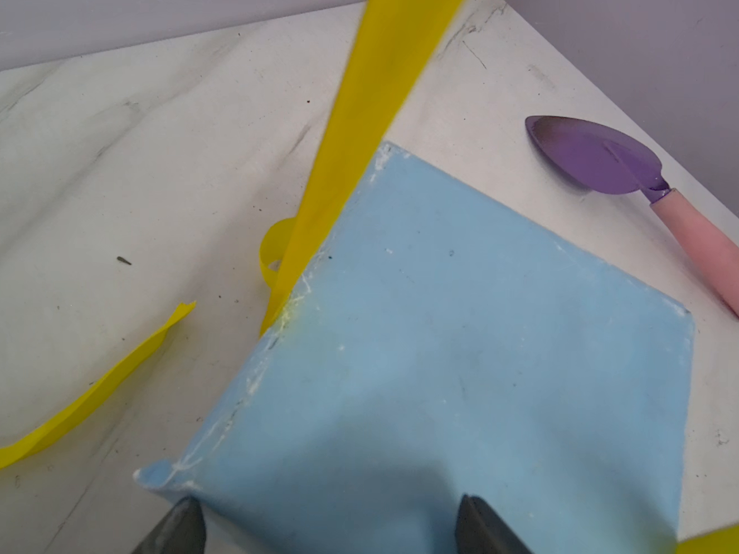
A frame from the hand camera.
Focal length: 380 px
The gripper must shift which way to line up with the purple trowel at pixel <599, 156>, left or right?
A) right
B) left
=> A
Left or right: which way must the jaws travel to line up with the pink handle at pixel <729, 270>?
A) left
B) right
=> B
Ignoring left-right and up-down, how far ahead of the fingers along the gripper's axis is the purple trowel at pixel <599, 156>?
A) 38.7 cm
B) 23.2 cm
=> B
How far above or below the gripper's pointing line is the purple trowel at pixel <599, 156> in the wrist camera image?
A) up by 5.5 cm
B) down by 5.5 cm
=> A
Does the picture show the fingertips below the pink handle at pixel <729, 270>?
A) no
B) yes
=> B
